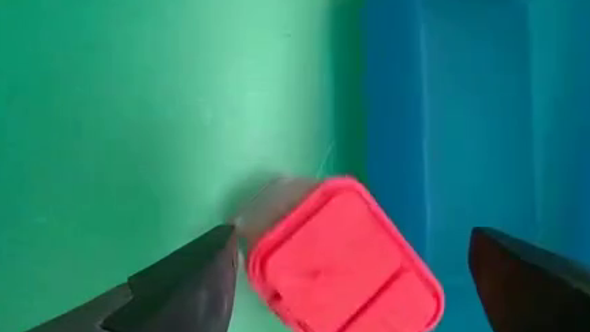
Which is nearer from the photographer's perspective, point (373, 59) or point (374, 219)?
point (374, 219)

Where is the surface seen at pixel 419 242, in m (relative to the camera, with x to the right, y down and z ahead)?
(0.052, 0.031, 0.180)

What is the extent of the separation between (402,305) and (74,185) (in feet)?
0.470

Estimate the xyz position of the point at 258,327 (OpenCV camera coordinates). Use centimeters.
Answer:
(-1.7, 7.8, 21.5)

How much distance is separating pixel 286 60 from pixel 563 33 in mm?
159

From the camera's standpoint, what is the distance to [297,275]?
5.21 inches

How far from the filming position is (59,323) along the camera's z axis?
2.45 inches

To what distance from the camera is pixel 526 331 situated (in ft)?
0.271

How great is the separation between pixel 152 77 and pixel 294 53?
0.067 meters

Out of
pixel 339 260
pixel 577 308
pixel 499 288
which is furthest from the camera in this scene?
pixel 339 260

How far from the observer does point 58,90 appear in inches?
7.53

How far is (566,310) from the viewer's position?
72 millimetres

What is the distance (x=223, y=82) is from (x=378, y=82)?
0.073 metres

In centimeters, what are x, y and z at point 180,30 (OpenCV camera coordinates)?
(-5.1, -6.1, 20.4)

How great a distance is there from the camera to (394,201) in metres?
0.200

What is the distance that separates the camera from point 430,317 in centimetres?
14.5

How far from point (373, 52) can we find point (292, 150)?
0.061 meters

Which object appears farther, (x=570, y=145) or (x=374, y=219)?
(x=570, y=145)

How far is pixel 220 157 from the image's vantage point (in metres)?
0.209

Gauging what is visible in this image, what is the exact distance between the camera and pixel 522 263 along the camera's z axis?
84mm

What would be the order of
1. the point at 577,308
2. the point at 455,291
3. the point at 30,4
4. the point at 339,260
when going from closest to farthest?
the point at 577,308, the point at 339,260, the point at 30,4, the point at 455,291
